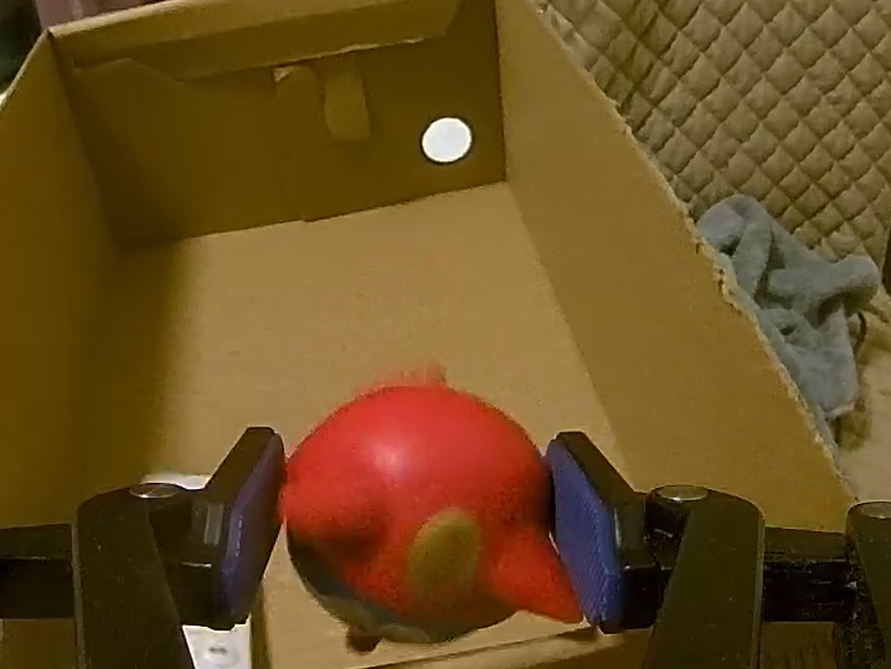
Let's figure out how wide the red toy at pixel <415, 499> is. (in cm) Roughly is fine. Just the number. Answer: 4
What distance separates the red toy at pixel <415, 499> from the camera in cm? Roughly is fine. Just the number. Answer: 12
